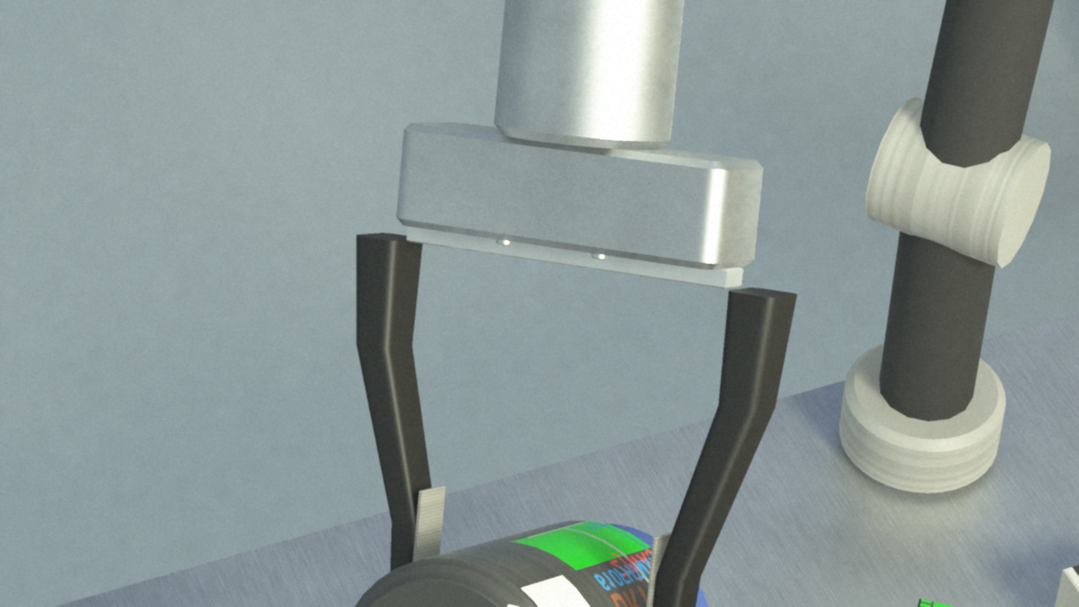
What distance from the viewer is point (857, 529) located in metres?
1.26

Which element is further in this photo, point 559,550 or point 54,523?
point 54,523

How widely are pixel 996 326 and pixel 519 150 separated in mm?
1609

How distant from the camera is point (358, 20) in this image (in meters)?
2.73

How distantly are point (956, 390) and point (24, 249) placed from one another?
1387 mm

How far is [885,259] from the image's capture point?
2.49 meters

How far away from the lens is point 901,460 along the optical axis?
126.4 centimetres

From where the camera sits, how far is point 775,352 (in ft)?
2.80

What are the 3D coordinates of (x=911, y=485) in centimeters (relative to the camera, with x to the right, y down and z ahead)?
(16.9, 8.3, 127.3)

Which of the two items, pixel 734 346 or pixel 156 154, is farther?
pixel 156 154

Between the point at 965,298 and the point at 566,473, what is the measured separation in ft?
0.67

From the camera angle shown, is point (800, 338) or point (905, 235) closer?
point (905, 235)

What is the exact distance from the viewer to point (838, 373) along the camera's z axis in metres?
2.38

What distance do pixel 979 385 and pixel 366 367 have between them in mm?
449

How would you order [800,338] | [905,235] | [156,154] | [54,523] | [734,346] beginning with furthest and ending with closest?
[156,154] > [800,338] > [54,523] > [905,235] > [734,346]

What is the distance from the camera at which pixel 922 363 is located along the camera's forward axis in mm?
1242

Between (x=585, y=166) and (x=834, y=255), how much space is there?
1650 mm

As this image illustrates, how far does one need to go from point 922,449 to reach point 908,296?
0.08m

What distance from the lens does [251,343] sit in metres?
2.40

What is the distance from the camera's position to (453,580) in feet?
2.78

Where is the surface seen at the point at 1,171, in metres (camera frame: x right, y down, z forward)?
(-0.492, -0.121, 2.558)

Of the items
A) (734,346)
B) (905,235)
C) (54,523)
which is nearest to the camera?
(734,346)

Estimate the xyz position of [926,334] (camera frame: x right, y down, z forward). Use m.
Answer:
(0.170, 0.014, 1.230)
